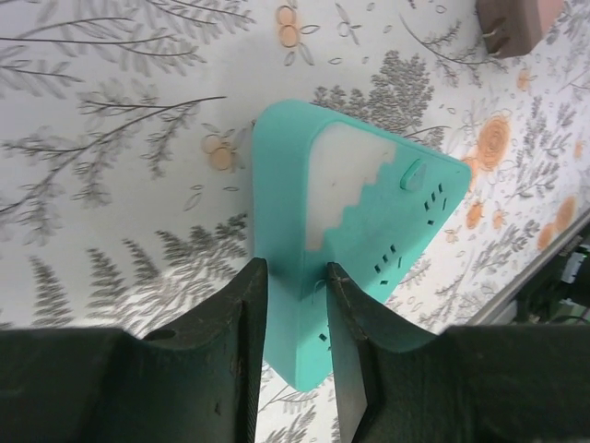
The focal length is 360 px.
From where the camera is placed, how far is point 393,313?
90 mm

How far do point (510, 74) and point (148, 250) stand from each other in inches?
10.58

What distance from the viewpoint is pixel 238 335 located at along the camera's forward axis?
0.279 ft

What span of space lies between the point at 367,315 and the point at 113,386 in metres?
0.063

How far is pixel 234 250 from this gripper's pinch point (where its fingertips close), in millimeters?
35

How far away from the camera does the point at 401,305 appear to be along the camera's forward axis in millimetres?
255

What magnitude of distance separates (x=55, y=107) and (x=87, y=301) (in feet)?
0.237

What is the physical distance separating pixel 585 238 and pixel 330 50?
1.328 feet

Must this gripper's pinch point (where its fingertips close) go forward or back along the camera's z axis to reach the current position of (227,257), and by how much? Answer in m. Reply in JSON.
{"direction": "forward", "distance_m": 0.020}

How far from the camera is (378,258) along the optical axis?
16.6 centimetres

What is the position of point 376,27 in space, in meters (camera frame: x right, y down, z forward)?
(0.043, -0.099, 0.182)

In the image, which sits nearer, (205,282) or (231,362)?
(231,362)

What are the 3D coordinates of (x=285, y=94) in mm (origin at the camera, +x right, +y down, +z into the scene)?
(-3, -58, 164)

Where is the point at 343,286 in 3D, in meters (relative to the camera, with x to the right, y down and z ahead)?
(0.016, 0.020, 0.110)

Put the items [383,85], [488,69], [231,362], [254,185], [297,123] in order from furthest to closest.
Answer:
[488,69]
[383,85]
[254,185]
[297,123]
[231,362]

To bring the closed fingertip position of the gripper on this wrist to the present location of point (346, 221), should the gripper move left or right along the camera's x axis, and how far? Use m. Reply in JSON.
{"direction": "right", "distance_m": 0.020}

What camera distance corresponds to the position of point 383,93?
0.642 ft

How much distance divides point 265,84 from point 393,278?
112 mm

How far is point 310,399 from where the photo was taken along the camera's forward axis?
227 millimetres

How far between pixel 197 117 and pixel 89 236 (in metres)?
0.062

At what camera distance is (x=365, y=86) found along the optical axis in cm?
18.8

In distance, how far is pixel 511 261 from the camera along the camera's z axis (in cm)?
33.2

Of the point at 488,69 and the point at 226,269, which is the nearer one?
the point at 226,269

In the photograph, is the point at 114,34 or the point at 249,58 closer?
the point at 114,34

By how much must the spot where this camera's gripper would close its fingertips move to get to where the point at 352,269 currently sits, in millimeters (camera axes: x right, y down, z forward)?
(25, 1, 6)

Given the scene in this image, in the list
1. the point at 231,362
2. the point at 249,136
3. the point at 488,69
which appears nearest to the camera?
the point at 231,362

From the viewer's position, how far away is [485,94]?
0.808ft
